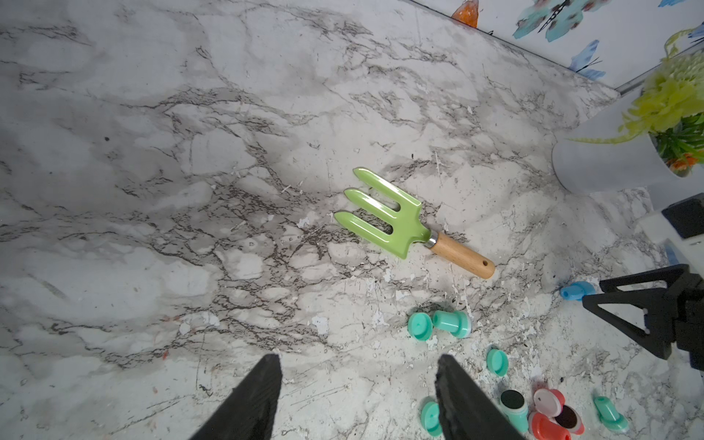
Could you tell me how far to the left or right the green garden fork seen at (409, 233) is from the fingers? 6.0 centimetres to the right
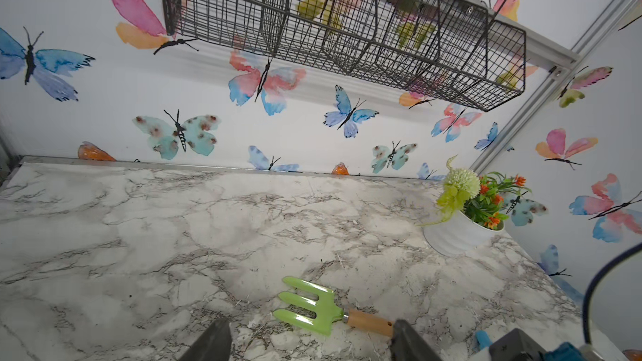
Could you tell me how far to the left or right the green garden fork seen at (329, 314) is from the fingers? 3.3 centimetres to the right
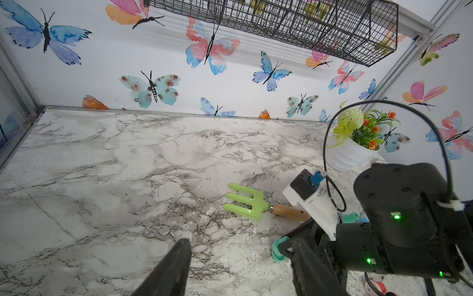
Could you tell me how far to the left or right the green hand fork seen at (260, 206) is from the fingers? 4.9 centimetres to the right
